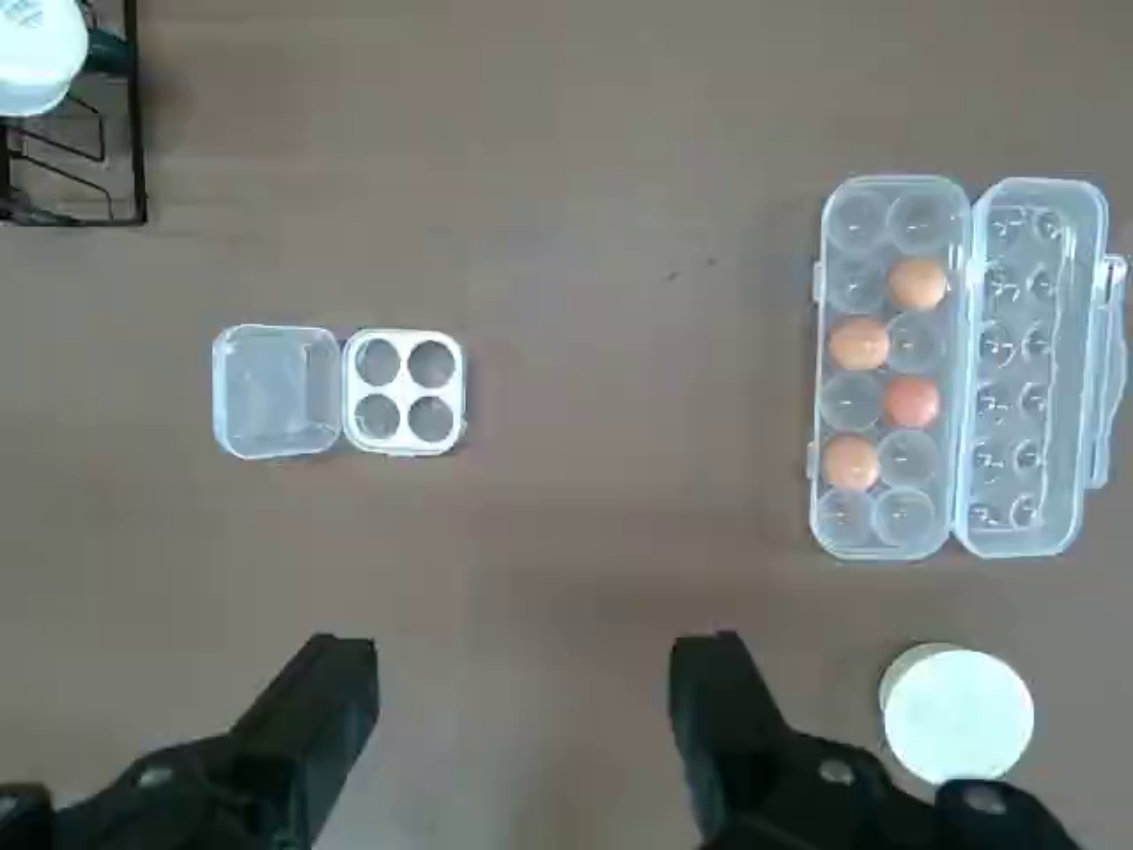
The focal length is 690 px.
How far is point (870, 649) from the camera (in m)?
0.602
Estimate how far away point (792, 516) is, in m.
0.596
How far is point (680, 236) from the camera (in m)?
0.578
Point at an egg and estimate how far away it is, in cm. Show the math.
Location: (852, 468)
Endpoints: (824, 463), (878, 463)
Size in pixels = 878 - 824 = 54 px
True size: about 4.3 cm
Distance from the camera = focal length * true size / size in pixels = 690 * 4.3 / 54 = 54.9 cm
